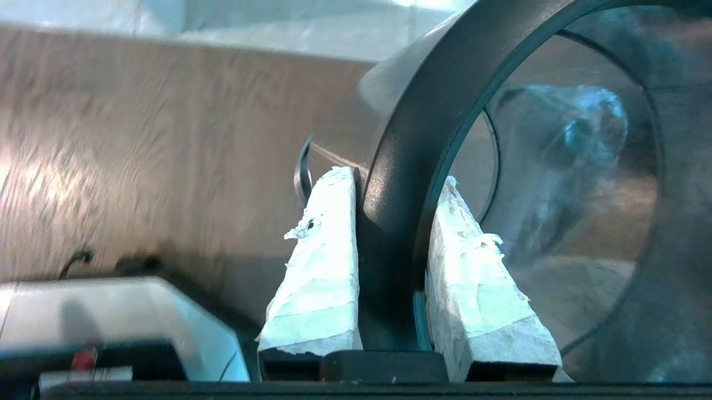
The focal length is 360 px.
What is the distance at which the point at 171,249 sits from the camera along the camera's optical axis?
0.79 metres

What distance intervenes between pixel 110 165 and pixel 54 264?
24.2 cm

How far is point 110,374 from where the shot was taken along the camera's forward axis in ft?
1.76

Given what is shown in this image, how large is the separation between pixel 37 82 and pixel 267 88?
1.578 feet

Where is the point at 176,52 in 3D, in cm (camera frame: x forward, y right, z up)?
(80.1, -40.4, 33.3)

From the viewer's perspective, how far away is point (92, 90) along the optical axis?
0.78 m

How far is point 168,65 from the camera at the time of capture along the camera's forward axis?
0.80 m

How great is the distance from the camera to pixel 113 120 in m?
0.78

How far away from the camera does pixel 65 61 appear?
2.532 ft

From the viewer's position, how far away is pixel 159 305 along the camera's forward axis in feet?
1.82

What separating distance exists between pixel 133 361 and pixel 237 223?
33.8 cm

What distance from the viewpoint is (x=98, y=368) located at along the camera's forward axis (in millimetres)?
544

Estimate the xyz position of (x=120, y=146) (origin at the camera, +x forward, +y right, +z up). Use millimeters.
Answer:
(782, -516, 119)

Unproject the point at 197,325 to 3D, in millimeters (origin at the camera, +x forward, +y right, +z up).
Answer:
(567, -252, -197)

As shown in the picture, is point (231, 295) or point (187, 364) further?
point (231, 295)

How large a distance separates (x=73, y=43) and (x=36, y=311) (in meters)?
0.58

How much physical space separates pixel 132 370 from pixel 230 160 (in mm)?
445

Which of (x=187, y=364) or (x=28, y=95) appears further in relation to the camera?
(x=28, y=95)

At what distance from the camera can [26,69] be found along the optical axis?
76.2 cm

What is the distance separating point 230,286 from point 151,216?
23.0 cm

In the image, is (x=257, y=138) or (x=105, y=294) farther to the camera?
(x=257, y=138)
